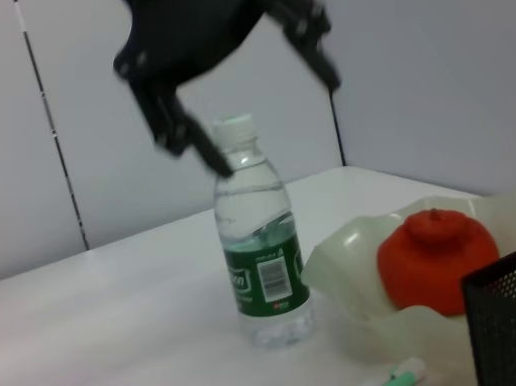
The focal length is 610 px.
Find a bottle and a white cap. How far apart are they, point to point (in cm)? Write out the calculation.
Bottle: at (254, 220), depth ≈ 45.2 cm
White cap: at (232, 131), depth ≈ 44.9 cm
Offset in the image plane ≈ 6.8 cm
Depth offset = 45.2 - 44.9 = 0.3 cm
Total distance = √(offset in the image plane² + depth offset²) = √(6.8² + 0.3²) = 6.8 cm
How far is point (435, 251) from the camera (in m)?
0.456
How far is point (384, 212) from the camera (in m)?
0.707
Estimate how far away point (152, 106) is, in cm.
34.2
